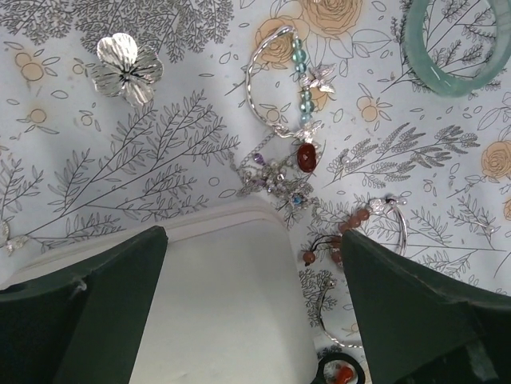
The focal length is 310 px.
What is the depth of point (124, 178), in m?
0.189
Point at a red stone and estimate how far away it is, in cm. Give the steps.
Position in the image: (306, 156)
Endpoints: (306, 143), (306, 172)
Size in pixels = 172 - 143 = 29 px
Physical size ≈ 1.8 cm
Distance = focal length · physical size / size in pixels = 310 · 1.8 / 29 = 19.2 cm
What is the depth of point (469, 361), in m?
0.063
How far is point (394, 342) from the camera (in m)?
0.092
